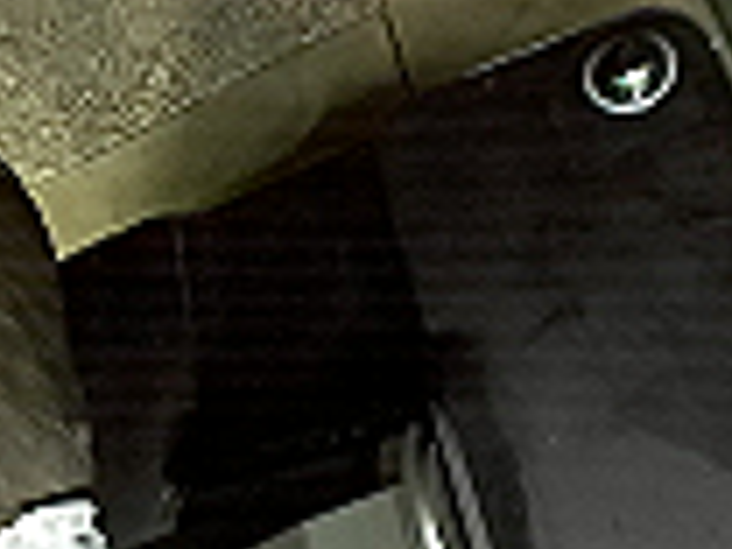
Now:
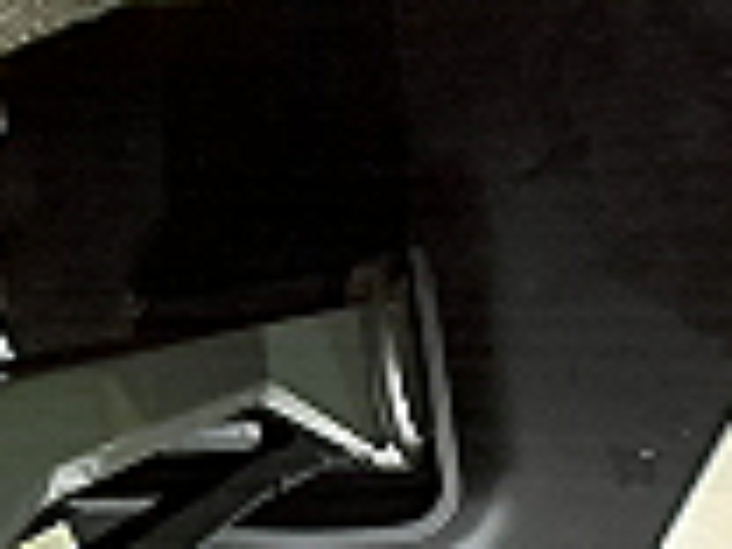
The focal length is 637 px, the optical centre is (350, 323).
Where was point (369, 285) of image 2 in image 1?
[399, 459]
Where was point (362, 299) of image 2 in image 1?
[394, 477]
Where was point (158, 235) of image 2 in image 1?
[189, 426]
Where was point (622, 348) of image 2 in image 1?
[660, 496]
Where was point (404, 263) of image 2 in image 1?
[431, 434]
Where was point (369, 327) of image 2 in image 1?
[404, 503]
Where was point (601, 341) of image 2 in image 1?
[637, 491]
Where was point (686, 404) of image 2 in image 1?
out of view
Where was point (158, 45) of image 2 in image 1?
[181, 254]
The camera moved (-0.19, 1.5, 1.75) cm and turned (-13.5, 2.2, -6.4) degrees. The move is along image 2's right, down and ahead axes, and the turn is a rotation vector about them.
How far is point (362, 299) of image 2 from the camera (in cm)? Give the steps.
Match in image 1: (394, 477)
Lens distortion: small
Without the rotation = (394, 477) rotated by (13.5, -2.2, 6.4) degrees = (360, 327)
Shift in y = 327 − 299 = 28 px
Pixels from centre = 327 − 323 = 4 px
Depth = (focal length × move down − pixels from centre × move ahead) / shift = (637 × 1.5 − 4 × 1.75) / 28 = (955.5 − 7) / 28 = 948.5 / 28 = 33.9 cm
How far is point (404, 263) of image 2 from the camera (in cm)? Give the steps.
Match in image 1: (431, 434)
Lens distortion: small
Without the rotation = (431, 434) rotated by (13.5, -2.2, 6.4) degrees = (401, 290)
Shift in y = 290 − 263 = 27 px
Pixels from centre = 290 − 323 = -33 px
Depth = (focal length × move down − pixels from centre × move ahead) / shift = (637 × 1.5 − (-33) × 1.75) / 27 = (955.5 − (-57.75)) / 27 = 1013.25 / 27 = 37.5 cm
